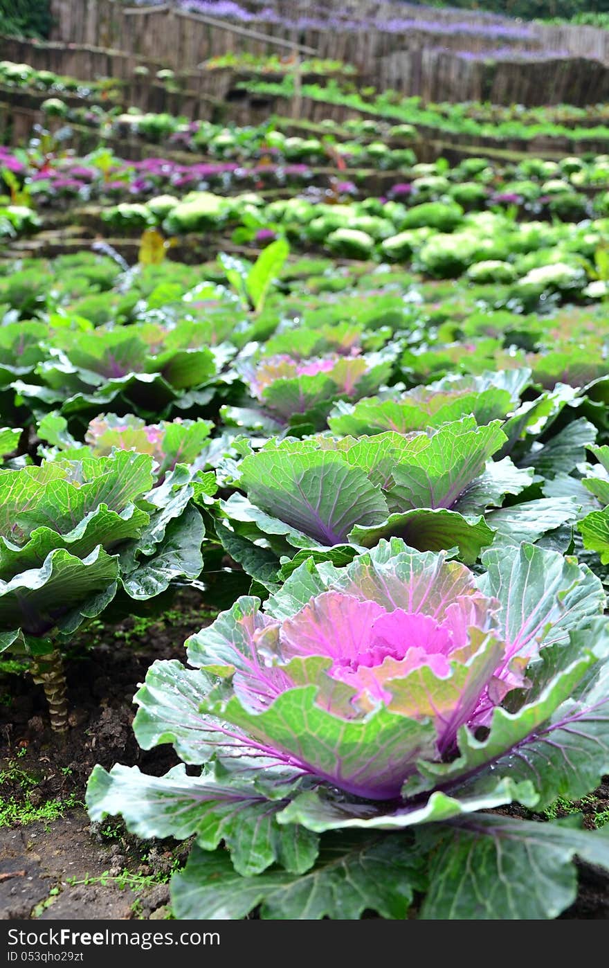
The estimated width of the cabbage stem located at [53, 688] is 2.4 cm.
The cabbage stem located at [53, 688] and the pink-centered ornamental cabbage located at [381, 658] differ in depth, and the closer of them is the pink-centered ornamental cabbage.
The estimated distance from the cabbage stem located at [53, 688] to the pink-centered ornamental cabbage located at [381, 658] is 35.3 cm.
